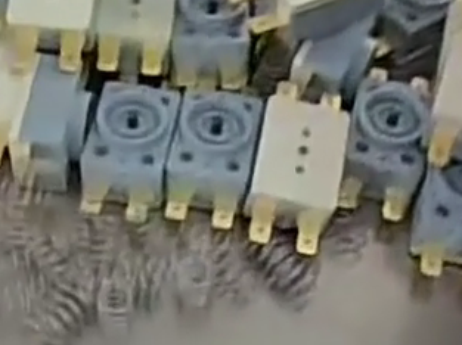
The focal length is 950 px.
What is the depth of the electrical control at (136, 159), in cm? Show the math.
Opposite edges: (153, 87), (127, 220)
True size ≈ 4.4 cm
Size in the image = √((153 − 127)² + (220 − 87)²) = 136 px
Depth = focal length × true size ÷ size in the image = 950 × 4.4 ÷ 136 = 30.7 cm
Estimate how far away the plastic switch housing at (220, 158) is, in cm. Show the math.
Opposite edges: (240, 93), (212, 226)
True size ≈ 4.4 cm
Size in the image = √((240 − 212)² + (226 − 93)²) = 136 px
Depth = focal length × true size ÷ size in the image = 950 × 4.4 ÷ 136 = 30.7 cm
